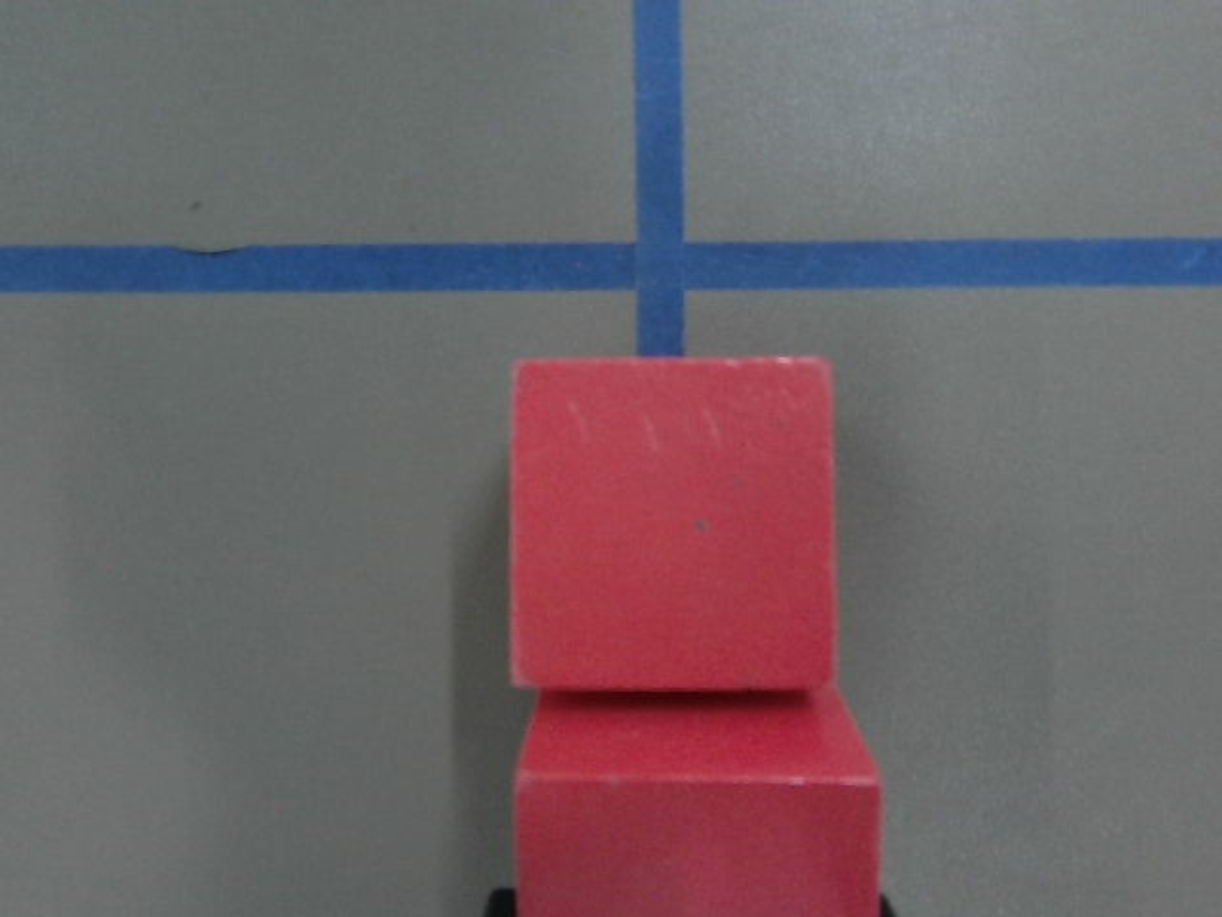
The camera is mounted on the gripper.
Prompt: Does the block seen at [673, 488] stretch wider than 7.3 cm?
1) Yes
2) No
Response: 2

